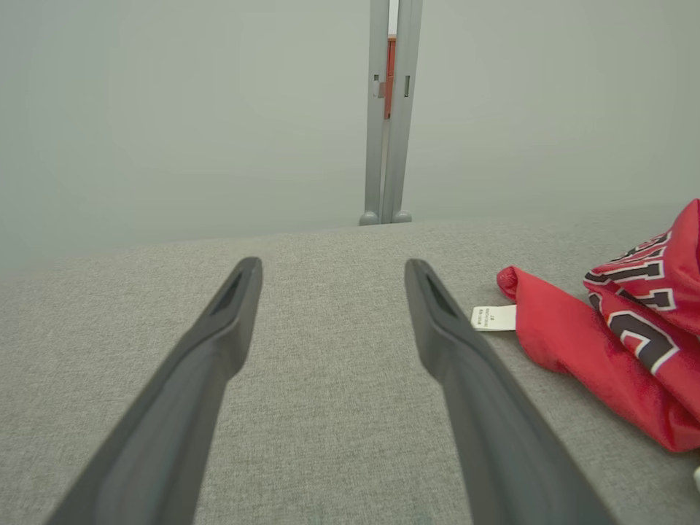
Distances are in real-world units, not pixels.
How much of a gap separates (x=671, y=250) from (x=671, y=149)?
2.560 feet

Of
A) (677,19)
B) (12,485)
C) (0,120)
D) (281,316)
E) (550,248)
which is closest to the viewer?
(12,485)

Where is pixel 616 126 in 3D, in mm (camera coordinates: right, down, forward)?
(533, -273, 734)

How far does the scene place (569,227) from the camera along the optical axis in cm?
42.9

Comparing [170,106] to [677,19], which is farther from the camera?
[677,19]

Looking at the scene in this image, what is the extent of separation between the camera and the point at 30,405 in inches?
8.40

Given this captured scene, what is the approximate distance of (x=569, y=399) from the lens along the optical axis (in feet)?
0.75

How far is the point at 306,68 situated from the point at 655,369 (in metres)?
0.59

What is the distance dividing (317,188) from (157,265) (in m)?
0.41

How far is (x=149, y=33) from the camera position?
0.51 meters

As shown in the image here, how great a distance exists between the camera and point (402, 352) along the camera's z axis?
0.25m

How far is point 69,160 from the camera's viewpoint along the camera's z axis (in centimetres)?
58.0

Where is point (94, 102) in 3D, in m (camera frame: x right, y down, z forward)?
(-0.423, -0.266, 0.542)

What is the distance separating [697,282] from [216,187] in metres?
0.66

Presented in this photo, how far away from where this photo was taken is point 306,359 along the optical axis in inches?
9.76

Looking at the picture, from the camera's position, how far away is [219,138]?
615mm

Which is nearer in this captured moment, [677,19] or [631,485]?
[631,485]

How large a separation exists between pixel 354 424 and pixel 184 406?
0.547 feet

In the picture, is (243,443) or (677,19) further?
(677,19)

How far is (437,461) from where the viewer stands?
0.641 feet

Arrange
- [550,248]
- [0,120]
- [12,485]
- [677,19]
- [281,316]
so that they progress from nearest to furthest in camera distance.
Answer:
[12,485] < [281,316] < [550,248] < [0,120] < [677,19]

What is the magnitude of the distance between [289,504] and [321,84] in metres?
0.60

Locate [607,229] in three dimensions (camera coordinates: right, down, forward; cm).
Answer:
(29.4, -3.9, 42.7)
